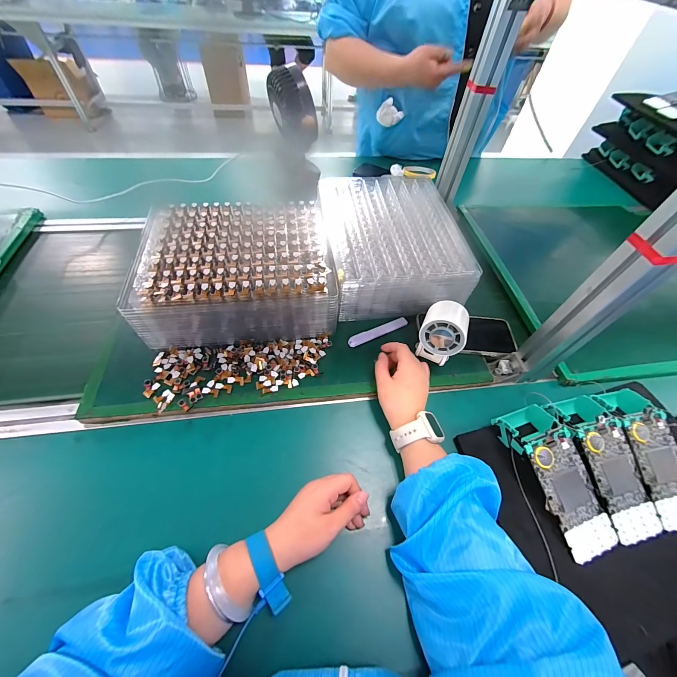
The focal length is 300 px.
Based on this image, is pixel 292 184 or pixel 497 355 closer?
pixel 497 355

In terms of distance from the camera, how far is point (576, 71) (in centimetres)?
150.4

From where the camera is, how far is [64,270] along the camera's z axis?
0.588 metres

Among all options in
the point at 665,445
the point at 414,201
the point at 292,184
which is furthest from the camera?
the point at 292,184

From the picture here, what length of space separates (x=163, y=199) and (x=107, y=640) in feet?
2.725

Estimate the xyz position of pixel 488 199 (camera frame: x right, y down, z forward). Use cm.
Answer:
(66.5, -61.9, 132.9)

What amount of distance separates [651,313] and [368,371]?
0.567m

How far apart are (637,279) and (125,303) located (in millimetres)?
592

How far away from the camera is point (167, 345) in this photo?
1.504ft

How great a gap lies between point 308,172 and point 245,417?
2.143 feet

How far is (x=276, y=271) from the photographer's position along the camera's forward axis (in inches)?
16.77

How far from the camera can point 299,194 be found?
0.806 metres

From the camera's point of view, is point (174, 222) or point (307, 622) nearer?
point (307, 622)

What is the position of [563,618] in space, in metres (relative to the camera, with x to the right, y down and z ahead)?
(0.195, 0.243, 0.259)

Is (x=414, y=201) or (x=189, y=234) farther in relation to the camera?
(x=414, y=201)

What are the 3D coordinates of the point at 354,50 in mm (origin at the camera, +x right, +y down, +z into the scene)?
(40, -710, 736)

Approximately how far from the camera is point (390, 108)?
0.808 meters

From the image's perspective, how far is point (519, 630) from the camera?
0.253 meters

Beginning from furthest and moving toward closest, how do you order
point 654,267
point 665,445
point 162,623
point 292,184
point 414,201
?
point 292,184 > point 414,201 > point 665,445 > point 654,267 > point 162,623

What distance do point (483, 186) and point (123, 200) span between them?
1.350 m

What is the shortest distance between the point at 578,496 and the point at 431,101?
920 millimetres

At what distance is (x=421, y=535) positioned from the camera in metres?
0.302

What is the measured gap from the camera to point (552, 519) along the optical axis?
0.357 meters
